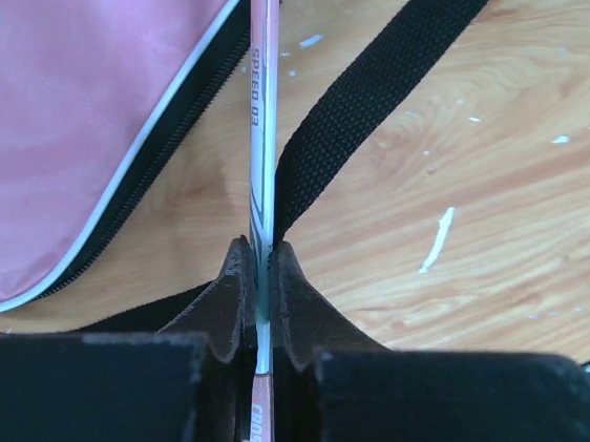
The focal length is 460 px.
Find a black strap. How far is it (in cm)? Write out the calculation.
Pixel: (370, 88)
Edges: (361, 54), (407, 94)
Apparent size = sqrt((407 - 361)^2 + (94 - 54)^2) = 61 px
Actual size: about 1.9 cm
Distance = focal length * actual size / apparent size = 460 * 1.9 / 61 = 14.3 cm
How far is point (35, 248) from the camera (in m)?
0.153
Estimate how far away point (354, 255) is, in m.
0.200
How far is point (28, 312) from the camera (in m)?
0.177
